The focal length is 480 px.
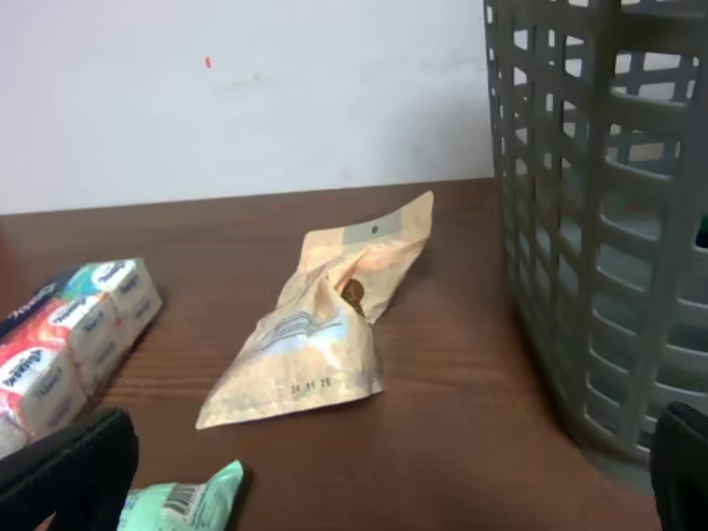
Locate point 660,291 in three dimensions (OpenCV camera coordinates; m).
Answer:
(0.112, 0.009, 0.172)

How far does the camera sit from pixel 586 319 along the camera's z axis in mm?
215

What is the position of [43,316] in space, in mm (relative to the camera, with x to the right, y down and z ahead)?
(-222, 36, 343)

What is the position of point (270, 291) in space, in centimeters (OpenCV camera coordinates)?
(-7.8, 2.4, 45.1)

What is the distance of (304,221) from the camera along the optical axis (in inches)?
22.42

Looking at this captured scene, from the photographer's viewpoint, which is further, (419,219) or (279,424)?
(419,219)

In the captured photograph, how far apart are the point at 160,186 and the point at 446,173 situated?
38.4 centimetres

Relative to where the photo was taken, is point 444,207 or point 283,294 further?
point 444,207

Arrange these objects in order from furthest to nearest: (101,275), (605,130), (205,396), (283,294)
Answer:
(283,294)
(101,275)
(205,396)
(605,130)

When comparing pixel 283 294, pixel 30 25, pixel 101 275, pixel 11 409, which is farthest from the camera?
pixel 30 25

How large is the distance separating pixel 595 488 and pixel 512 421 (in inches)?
2.29

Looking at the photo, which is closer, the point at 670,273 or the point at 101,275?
the point at 670,273

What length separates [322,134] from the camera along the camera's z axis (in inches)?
23.67

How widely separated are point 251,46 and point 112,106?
0.638ft

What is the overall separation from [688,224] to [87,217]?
680 millimetres

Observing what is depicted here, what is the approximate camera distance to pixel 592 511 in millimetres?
243

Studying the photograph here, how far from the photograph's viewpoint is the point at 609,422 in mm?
250

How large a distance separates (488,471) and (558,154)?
0.581 feet

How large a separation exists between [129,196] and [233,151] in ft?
0.557

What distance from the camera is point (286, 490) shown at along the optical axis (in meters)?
0.274

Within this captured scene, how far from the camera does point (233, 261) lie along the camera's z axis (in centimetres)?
50.5

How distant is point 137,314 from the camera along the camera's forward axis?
1.317 feet

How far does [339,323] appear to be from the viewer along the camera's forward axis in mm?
312
